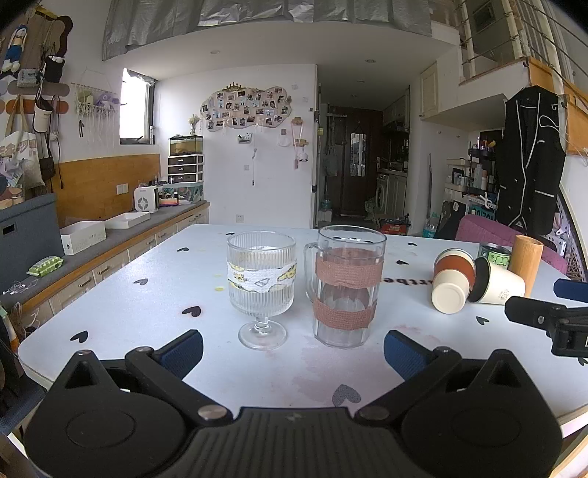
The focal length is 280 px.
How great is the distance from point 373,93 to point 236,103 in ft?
6.01

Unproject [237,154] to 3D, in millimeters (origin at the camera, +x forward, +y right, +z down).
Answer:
(2508, -551, -1126)

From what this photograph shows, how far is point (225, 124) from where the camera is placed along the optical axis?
2.40m

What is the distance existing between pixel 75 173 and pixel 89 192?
22.0 centimetres

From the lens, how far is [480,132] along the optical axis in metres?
1.76

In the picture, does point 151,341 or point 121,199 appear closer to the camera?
point 151,341

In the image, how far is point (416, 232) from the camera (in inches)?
101.49

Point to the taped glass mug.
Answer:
(347,287)

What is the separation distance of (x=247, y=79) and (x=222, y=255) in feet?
8.10

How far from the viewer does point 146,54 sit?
1.51m

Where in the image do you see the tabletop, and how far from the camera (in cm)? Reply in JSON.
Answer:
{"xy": [147, 313], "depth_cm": 35.3}

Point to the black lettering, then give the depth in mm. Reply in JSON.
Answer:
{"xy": [408, 282], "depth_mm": 482}

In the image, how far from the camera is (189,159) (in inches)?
94.45

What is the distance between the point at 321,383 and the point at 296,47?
7.922ft

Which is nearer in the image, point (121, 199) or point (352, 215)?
point (121, 199)

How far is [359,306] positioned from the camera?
287 mm

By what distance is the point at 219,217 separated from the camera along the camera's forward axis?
9.061ft

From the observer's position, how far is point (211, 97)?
2293 mm

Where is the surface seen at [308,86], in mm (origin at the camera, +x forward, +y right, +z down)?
(2203, 144, -1739)
